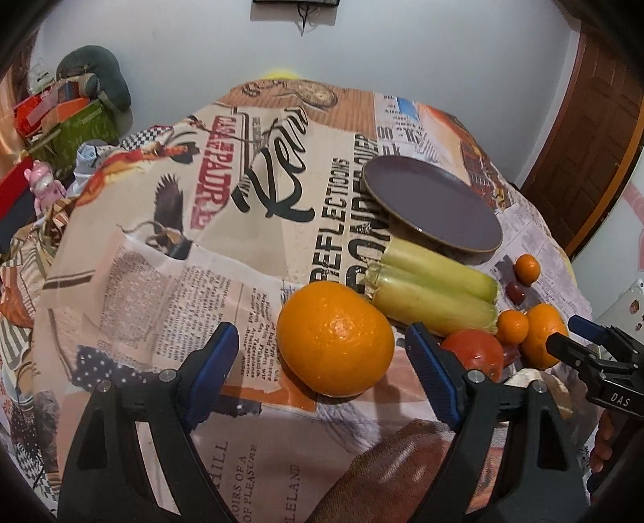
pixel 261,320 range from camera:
0.150 m
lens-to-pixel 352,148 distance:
0.361 m
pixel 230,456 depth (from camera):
0.098 m
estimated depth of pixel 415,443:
0.106 m
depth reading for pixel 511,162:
1.551 m
